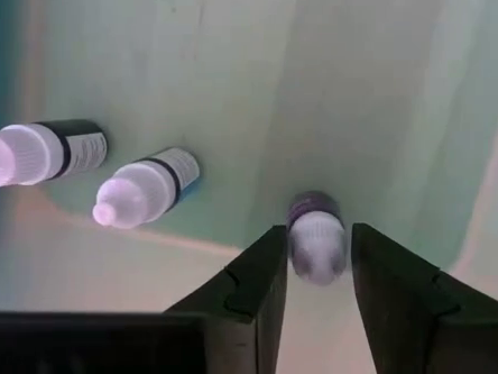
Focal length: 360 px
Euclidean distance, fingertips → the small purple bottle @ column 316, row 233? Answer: around 0.4 inches
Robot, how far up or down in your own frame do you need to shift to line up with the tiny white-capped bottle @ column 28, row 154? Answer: up 1.1 inches
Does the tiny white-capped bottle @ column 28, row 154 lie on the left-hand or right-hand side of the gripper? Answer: left
